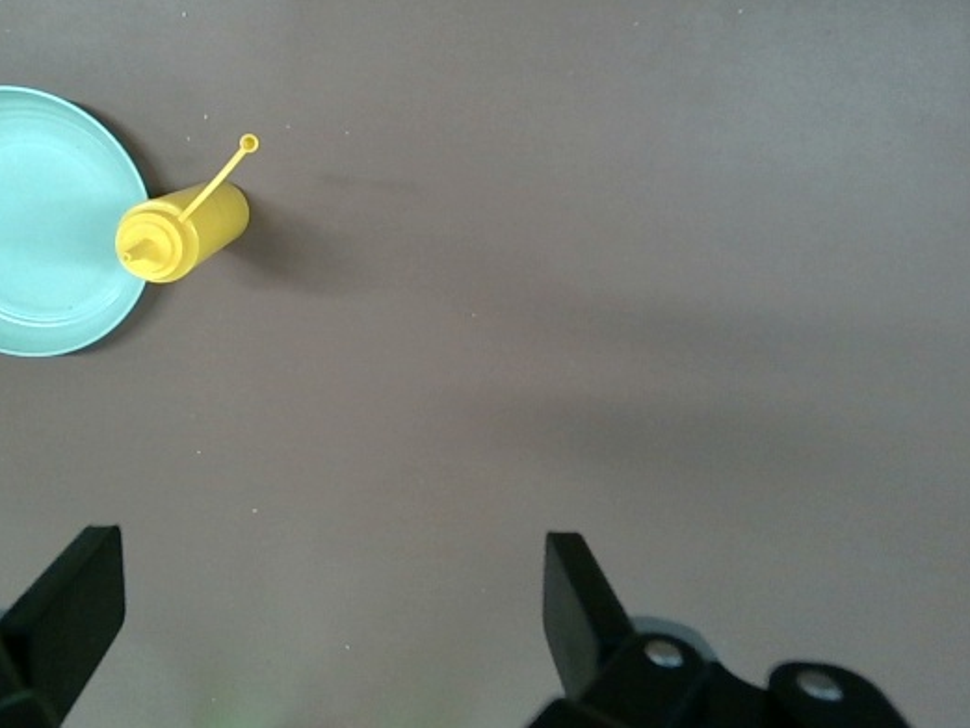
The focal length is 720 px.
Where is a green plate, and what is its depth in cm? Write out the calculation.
Location: (0, 236)
Opposite edges: (14, 88), (14, 353)
Apparent size = 353 − 88 = 265 px
Actual size ≈ 19.6 cm
Distance = focal length × actual size / apparent size = 720 × 19.6 / 265 = 53.3 cm
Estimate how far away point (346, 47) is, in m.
0.51
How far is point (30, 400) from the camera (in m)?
0.58
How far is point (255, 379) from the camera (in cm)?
56.7
